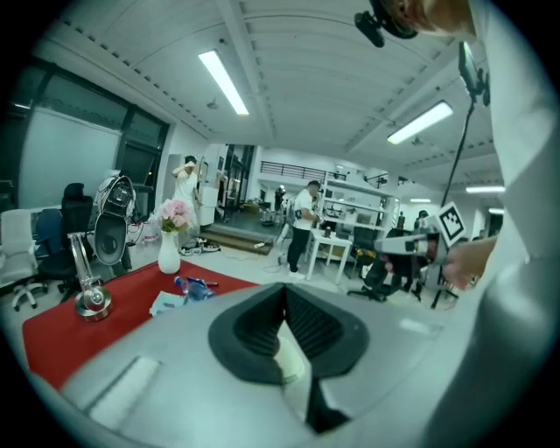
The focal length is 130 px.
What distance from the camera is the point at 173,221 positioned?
40.7 cm

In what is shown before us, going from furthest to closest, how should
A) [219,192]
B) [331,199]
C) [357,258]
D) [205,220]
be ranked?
[219,192] → [205,220] → [331,199] → [357,258]

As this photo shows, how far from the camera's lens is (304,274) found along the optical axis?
2.23 metres

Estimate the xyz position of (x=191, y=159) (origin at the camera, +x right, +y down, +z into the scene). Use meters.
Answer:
(-1.393, -0.916, 1.716)

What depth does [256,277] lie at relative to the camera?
6.211 ft

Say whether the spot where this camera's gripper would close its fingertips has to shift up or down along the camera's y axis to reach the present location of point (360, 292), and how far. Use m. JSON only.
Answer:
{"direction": "down", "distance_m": 1.027}

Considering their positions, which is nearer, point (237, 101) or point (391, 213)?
point (237, 101)

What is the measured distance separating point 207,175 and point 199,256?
2016 millimetres

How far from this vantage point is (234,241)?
290.9 centimetres

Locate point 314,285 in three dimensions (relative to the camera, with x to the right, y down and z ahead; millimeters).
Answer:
(526, 1057, 1912)

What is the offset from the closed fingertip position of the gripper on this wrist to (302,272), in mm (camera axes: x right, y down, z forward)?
(374, 922, 2157)

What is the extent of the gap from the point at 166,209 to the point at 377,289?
78.80 inches

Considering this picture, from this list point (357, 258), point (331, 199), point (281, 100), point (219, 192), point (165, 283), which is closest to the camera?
point (165, 283)

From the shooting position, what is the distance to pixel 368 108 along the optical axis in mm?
1461

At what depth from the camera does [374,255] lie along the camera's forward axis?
2286 mm

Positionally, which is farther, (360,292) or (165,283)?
(360,292)

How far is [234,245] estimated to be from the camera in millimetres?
2789

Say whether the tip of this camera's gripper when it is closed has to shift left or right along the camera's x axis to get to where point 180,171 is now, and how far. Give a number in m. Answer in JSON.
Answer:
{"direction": "left", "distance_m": 1.516}

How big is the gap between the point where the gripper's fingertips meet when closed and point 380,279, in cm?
178.5

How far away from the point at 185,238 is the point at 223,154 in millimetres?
3090

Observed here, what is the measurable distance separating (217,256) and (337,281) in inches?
85.65

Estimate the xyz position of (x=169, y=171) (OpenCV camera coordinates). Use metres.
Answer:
(-2.249, -0.960, 2.103)

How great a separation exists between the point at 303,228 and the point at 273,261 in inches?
37.99

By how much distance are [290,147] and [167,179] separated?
2.90 m

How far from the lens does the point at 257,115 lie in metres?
2.27

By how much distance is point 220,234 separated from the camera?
313.6 cm

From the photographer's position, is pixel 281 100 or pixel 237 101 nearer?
pixel 237 101
